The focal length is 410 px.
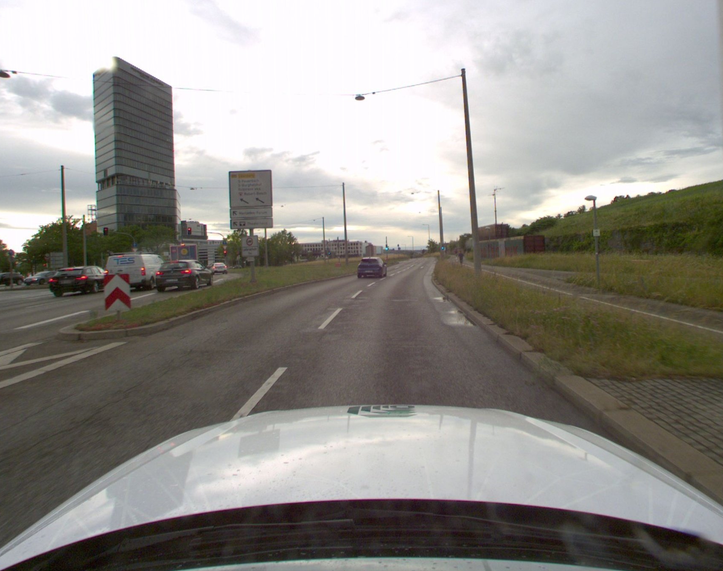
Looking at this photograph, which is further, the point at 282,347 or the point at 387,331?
the point at 387,331

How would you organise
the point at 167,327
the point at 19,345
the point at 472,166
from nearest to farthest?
the point at 19,345, the point at 167,327, the point at 472,166

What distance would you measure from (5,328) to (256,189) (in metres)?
12.2

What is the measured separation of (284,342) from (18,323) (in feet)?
25.0

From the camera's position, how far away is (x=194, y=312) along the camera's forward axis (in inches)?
408

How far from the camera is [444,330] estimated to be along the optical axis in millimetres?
7813

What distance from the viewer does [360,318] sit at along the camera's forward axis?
9395mm

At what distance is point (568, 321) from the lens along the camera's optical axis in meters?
6.13

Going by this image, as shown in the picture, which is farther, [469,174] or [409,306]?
[469,174]

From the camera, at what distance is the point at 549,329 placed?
6.39 metres

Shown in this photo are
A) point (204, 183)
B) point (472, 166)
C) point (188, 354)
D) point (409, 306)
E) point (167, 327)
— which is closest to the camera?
point (188, 354)

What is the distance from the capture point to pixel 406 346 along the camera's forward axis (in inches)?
258

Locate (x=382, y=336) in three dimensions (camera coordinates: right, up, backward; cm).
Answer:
(38, -87, -739)

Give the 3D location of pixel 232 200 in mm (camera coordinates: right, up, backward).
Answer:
(-6347, 4161, -20177)

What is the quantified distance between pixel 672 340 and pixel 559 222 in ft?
189

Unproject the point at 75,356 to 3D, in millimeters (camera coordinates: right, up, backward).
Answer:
(-4188, -1004, -6283)

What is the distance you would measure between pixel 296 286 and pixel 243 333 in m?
11.3

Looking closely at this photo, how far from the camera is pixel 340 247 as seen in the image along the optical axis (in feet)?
229

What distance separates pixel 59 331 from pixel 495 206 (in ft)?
212

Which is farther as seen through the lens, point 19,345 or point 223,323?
point 223,323

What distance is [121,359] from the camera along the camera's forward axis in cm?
613

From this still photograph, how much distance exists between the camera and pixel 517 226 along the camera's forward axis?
6740cm

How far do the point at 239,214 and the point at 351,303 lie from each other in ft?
35.4
